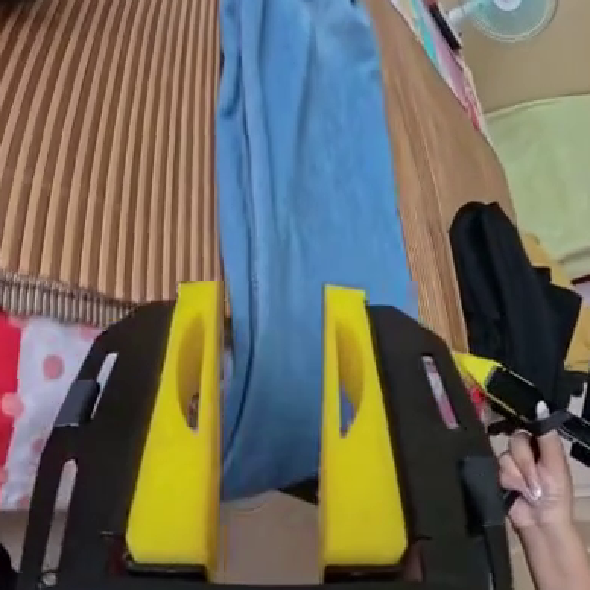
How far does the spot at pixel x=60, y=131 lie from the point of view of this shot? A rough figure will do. It's roughly 17 centimeters from the lens.
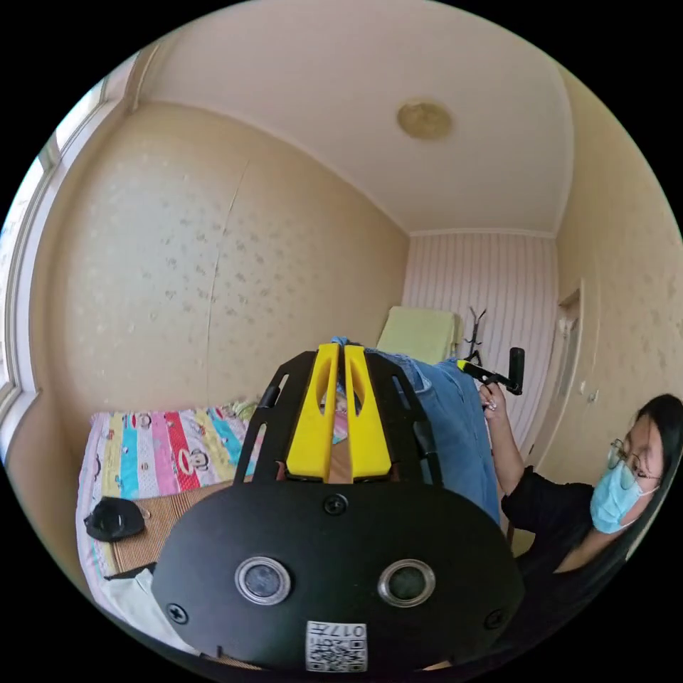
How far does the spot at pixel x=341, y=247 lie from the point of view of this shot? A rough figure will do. It's roughly 200 centimeters from the lens.
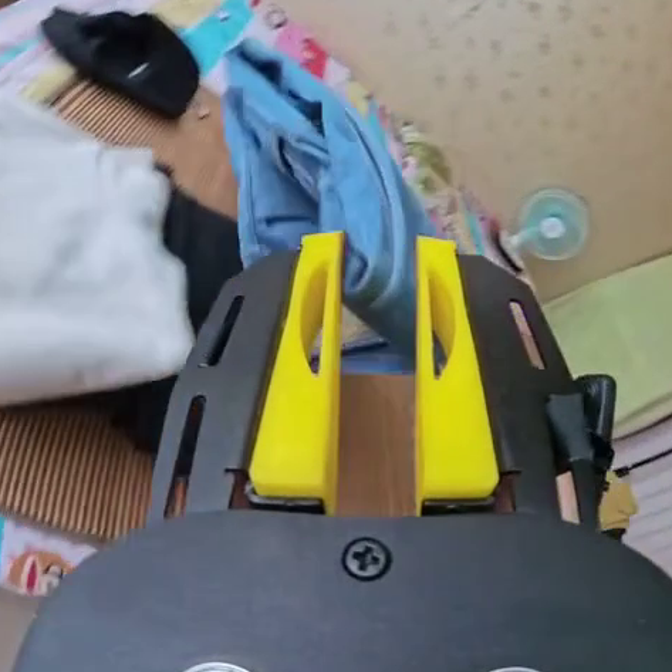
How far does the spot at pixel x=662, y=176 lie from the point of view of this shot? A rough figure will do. It's roughly 164 centimeters from the lens.
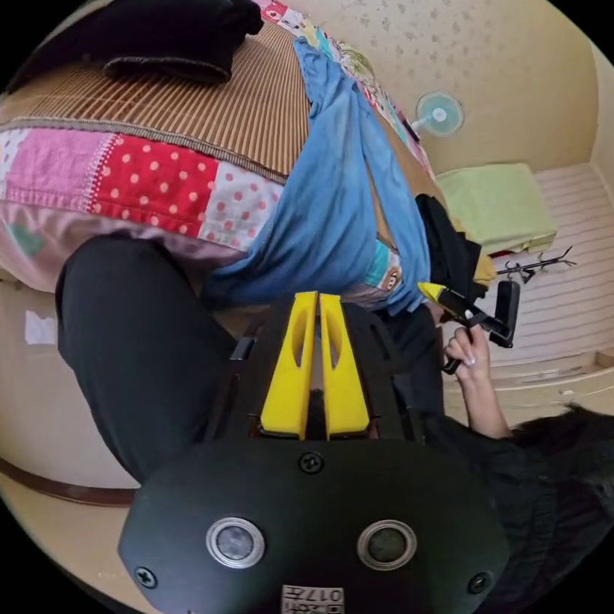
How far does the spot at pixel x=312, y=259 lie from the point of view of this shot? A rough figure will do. It's roughly 29 centimeters from the lens.
